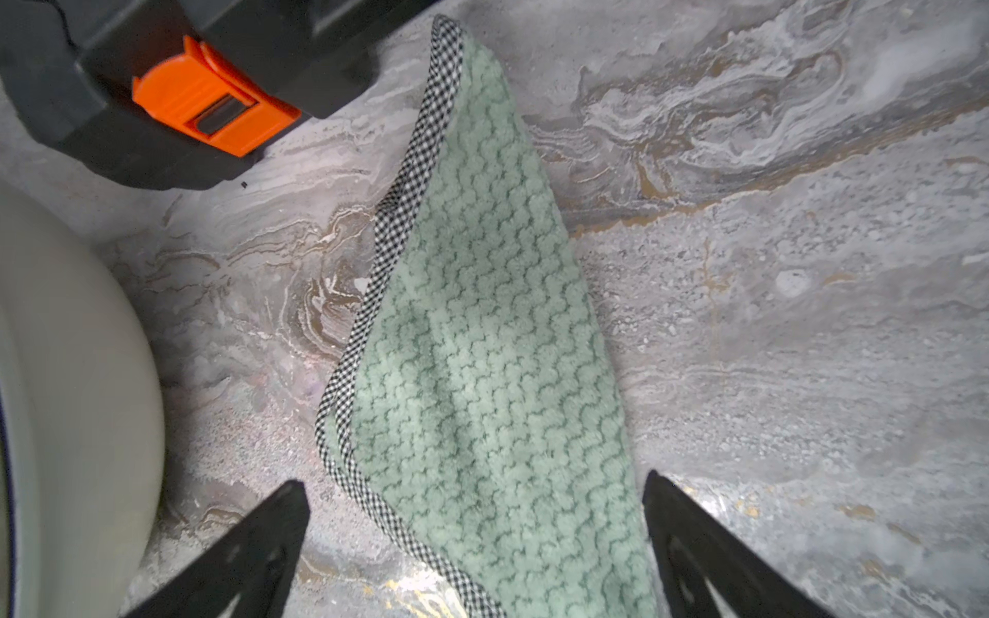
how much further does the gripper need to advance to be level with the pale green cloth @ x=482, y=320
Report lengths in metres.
approx. 0.068 metres

